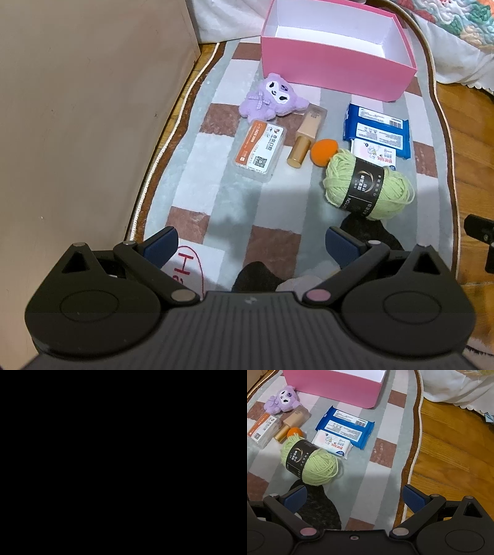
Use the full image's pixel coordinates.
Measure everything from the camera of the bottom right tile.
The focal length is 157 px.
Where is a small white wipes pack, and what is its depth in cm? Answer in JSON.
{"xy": [333, 445], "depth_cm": 34.6}
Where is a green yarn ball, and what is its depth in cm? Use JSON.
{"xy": [310, 462], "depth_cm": 27.1}
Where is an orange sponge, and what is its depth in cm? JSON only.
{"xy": [294, 432], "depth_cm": 33.0}
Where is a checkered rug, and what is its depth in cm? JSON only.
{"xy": [377, 474], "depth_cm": 34.9}
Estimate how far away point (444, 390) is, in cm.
41.9
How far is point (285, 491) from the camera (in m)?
0.31
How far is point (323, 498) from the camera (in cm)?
31.4
